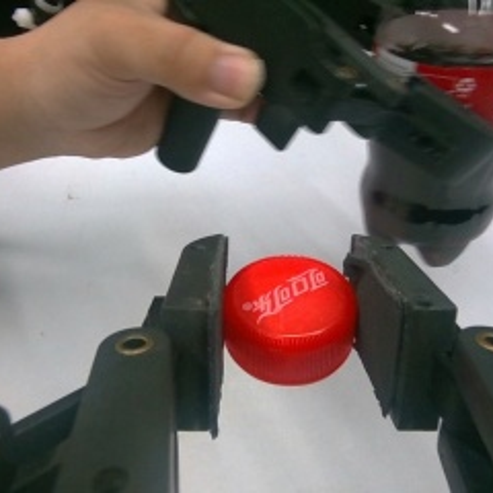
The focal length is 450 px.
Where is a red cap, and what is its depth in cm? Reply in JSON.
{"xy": [288, 294], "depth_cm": 9.4}
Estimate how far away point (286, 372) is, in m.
0.089
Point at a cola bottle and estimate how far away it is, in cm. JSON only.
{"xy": [477, 46], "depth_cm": 13.8}
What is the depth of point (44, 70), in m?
0.174
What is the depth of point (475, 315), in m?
0.247
